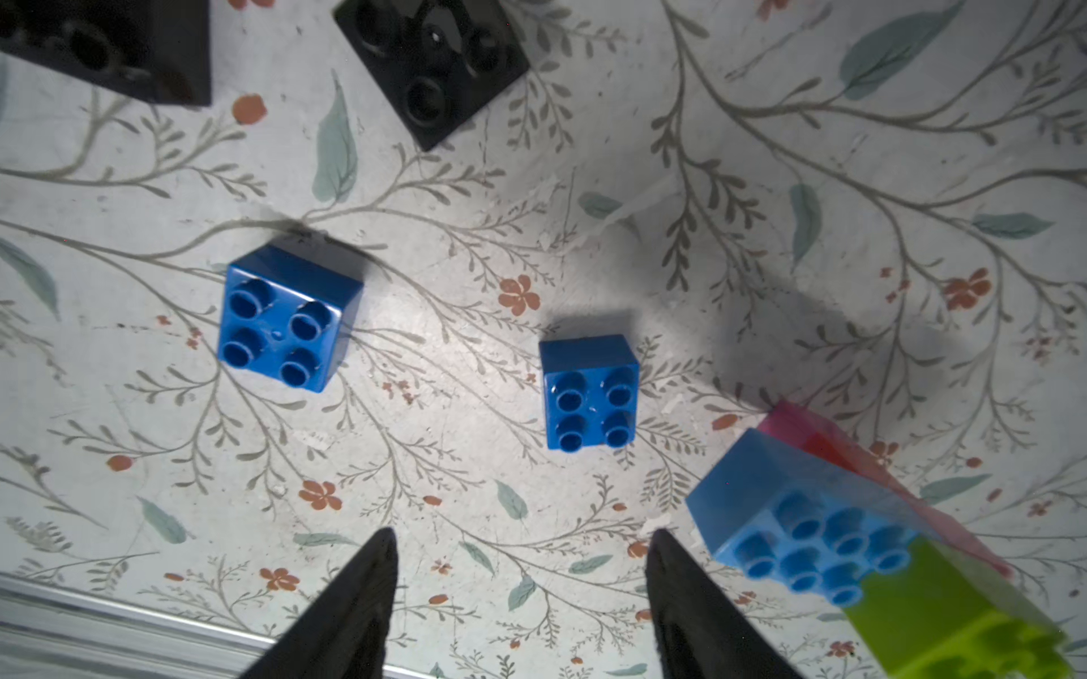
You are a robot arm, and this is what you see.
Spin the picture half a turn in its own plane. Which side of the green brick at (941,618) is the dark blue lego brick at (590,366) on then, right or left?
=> Right.
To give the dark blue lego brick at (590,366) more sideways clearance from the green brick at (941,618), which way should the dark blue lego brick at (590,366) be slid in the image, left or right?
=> Left.
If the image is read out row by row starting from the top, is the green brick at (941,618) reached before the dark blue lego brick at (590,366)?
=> No.
